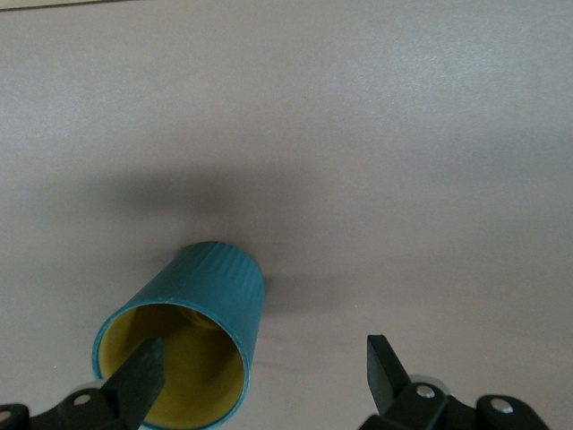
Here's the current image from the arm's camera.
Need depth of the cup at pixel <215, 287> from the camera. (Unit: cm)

I'd say 19 cm.

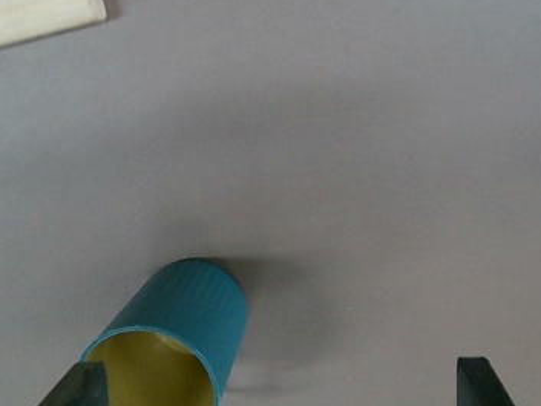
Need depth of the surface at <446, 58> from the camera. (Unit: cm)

I'd say 35 cm.

